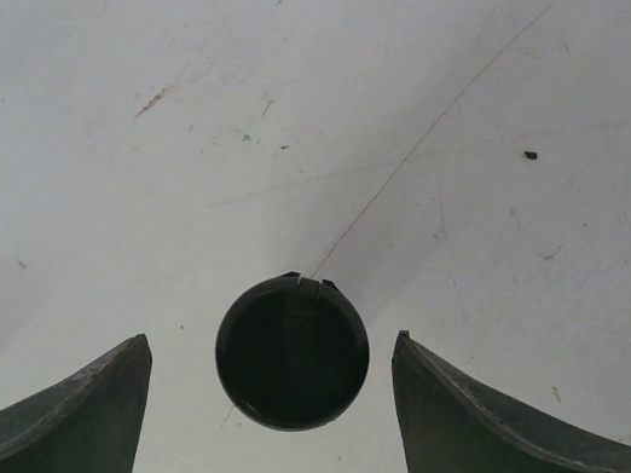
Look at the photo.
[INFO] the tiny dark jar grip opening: 4.0 cm.
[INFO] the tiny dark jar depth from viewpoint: 13.5 cm.
